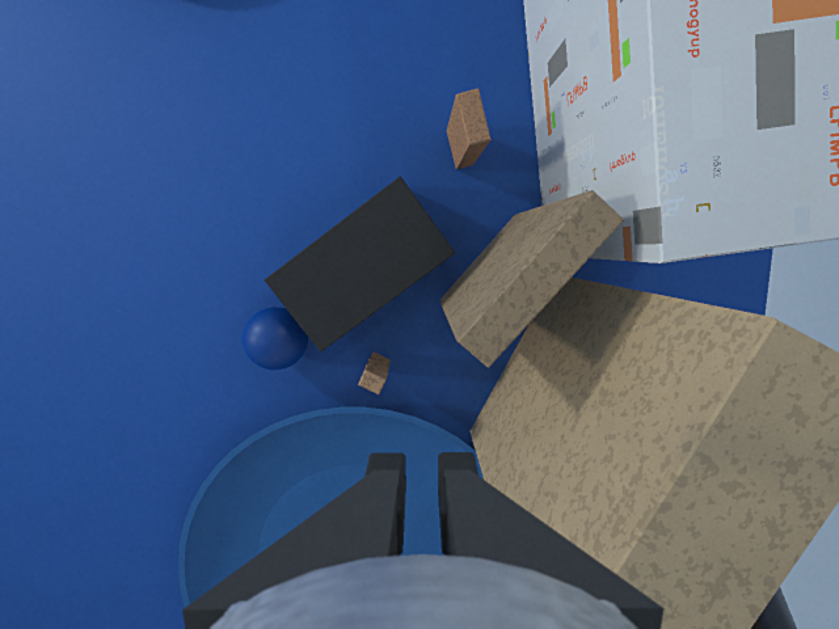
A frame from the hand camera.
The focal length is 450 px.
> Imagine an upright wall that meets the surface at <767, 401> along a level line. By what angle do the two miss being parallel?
90°
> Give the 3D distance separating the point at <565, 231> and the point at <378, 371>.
156 mm
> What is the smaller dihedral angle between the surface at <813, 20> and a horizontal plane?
0°
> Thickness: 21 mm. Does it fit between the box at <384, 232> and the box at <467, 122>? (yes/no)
yes
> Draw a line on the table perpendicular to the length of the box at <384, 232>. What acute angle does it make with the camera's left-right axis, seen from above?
56°
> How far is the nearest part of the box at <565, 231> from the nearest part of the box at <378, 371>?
56 mm
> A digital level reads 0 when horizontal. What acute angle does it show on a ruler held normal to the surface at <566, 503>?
0°
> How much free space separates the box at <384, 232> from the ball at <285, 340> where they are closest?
5 mm
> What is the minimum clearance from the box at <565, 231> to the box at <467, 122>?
45 mm
